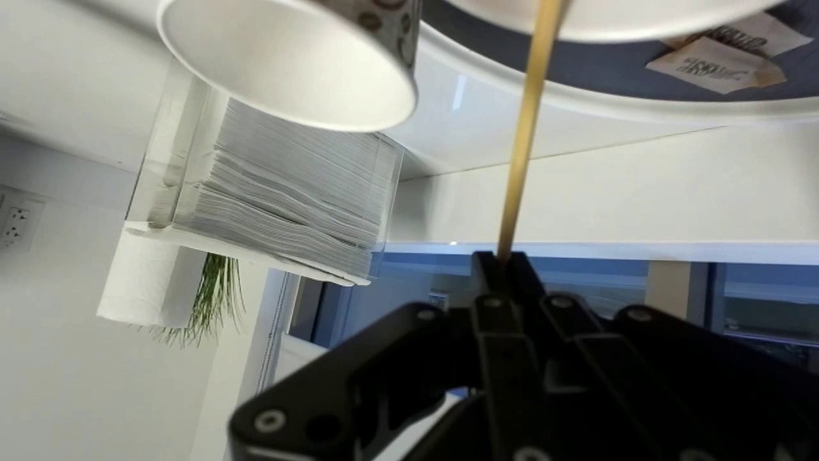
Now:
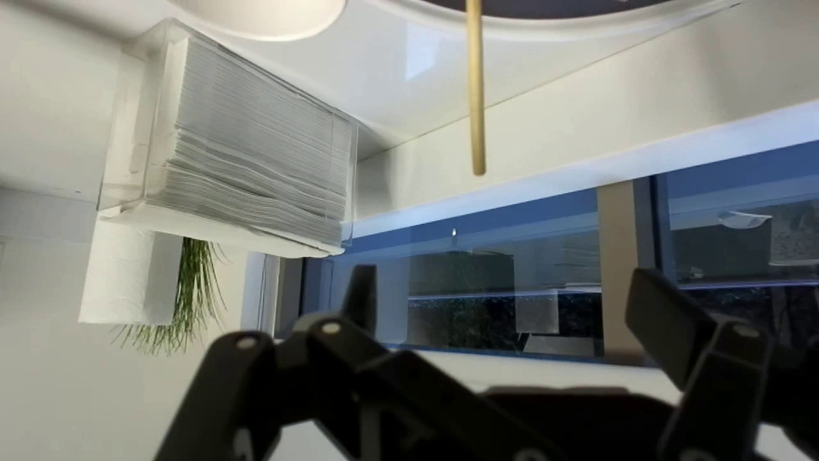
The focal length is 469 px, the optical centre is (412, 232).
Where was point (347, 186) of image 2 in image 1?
[383, 215]
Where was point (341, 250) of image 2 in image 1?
[367, 281]
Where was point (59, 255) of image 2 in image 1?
[94, 221]
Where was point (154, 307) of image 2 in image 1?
[172, 309]
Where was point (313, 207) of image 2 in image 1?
[344, 235]
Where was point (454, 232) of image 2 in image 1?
hidden
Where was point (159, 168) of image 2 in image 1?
[192, 188]
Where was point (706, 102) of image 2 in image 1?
[792, 210]
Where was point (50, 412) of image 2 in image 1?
[66, 372]
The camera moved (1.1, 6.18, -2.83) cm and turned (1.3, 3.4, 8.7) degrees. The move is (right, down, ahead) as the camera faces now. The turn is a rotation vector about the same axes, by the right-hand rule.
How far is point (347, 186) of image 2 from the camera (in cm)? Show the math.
In image 1: (383, 215)
Lens distortion: small
Without the rotation = (383, 215) rotated by (-1.3, -3.4, -8.7) degrees = (354, 232)
Shift in y = 232 − 186 = 46 px
Pixels from centre = 232 − 232 = 0 px
Depth = (focal length × move down − pixels from centre × move ahead) ÷ shift = (469 × 6.18 − 0 × (-2.83)) ÷ 46 = (2898.42 − 0) ÷ 46 = 2898.42 ÷ 46 = 63.0 cm
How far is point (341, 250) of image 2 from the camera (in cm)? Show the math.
In image 1: (367, 281)
Lens distortion: small
Without the rotation = (367, 281) rotated by (-1.3, -3.4, -8.7) degrees = (348, 301)
Shift in y = 301 − 250 = 51 px
Pixels from centre = 301 − 232 = 69 px
Depth = (focal length × move down − pixels from centre × move ahead) ÷ shift = (469 × 6.18 − 69 × (-2.83)) ÷ 51 = (2898.42 − (-195.27)) ÷ 51 = 3093.69 ÷ 51 = 60.7 cm
